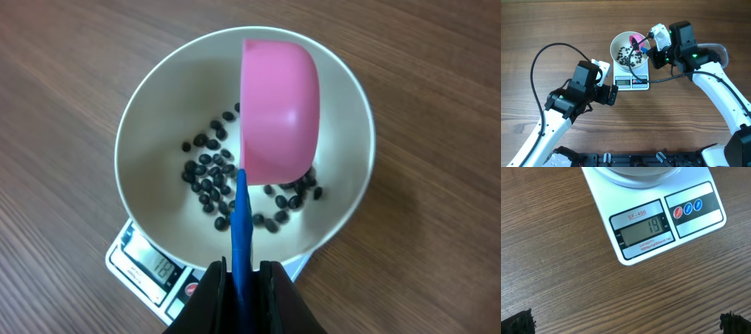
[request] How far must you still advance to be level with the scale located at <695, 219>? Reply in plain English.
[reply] 17.6 cm ahead.
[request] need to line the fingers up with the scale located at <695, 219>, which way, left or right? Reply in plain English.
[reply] Right.
